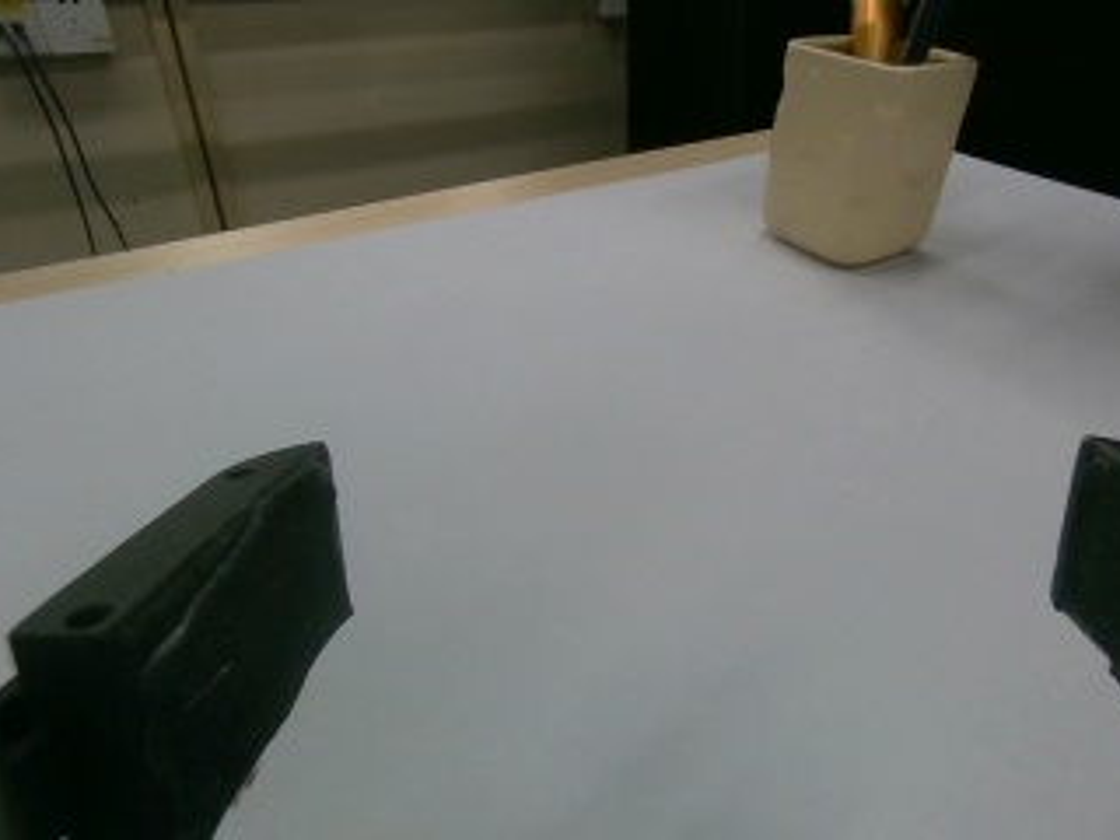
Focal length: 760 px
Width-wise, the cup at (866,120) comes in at 3.9 inches.
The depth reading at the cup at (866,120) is 15.1 inches.
